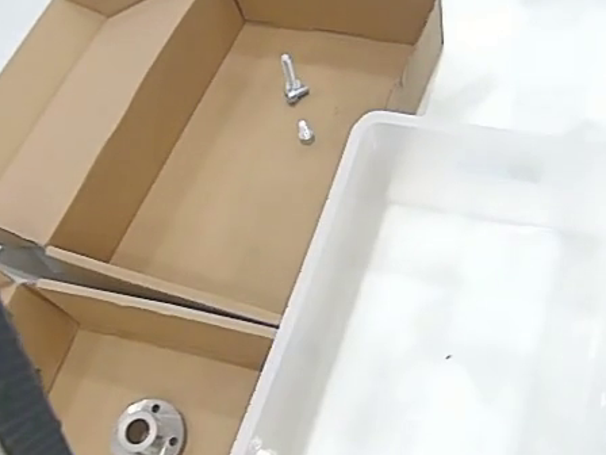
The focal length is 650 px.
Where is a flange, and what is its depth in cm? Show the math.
Position in the image: (146, 436)
Opposite edges: (112, 438), (185, 438)
Span in the image = 185 - 112 = 73 px
Real span ~ 5.4 cm
Distance from the camera = focal length * real span / span in the image = 650 * 5.4 / 73 = 48.1 cm
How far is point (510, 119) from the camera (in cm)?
53.6
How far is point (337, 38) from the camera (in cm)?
60.3
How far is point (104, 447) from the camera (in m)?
0.475
